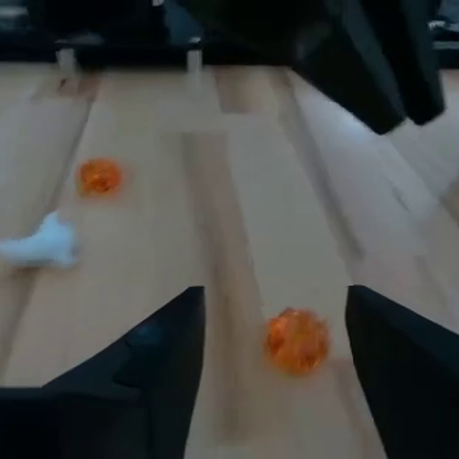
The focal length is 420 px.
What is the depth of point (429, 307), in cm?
17.5
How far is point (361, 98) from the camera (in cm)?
13.4
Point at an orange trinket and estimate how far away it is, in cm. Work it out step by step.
Location: (296, 339)
Edge pixels: (297, 309), (297, 375)
Apparent span = 375 - 309 = 66 px
True span ≈ 2.4 cm
Depth = focal length · true span / apparent span = 420 · 2.4 / 66 = 15.3 cm
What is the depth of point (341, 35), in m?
0.125
